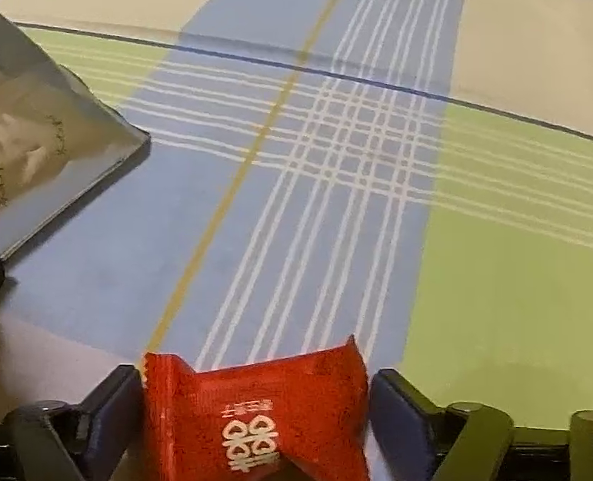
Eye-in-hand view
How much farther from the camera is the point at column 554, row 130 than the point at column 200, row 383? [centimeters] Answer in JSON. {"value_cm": 13.1}
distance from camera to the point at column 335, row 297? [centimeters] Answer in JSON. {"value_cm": 19.4}
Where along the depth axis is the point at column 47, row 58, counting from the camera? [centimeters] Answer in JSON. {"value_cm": 20.2}
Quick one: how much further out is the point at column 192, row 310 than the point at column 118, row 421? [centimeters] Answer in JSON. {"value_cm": 7.3}
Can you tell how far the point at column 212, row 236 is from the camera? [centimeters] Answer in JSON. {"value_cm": 20.9}
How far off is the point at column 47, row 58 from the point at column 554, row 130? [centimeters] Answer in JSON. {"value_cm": 23.3}
